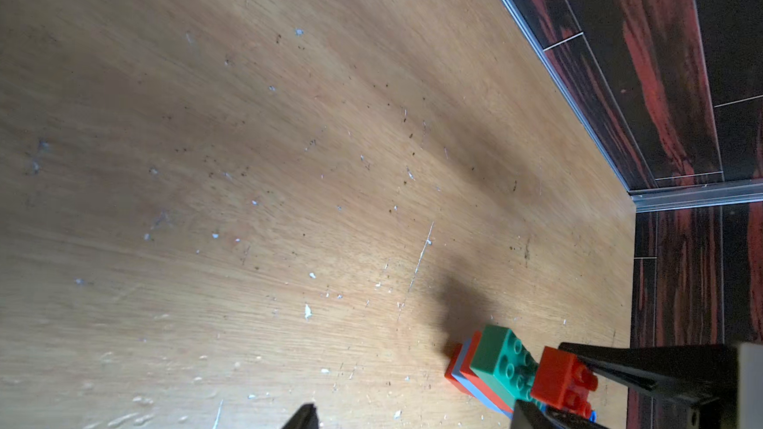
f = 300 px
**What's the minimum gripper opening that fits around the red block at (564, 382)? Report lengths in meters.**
Somewhere near 0.040 m.

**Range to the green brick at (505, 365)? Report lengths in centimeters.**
Close to 19.3 cm.

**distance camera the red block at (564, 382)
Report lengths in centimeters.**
17.8 cm from the camera.

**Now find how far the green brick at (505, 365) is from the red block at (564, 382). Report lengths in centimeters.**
Best guess: 3.4 cm.

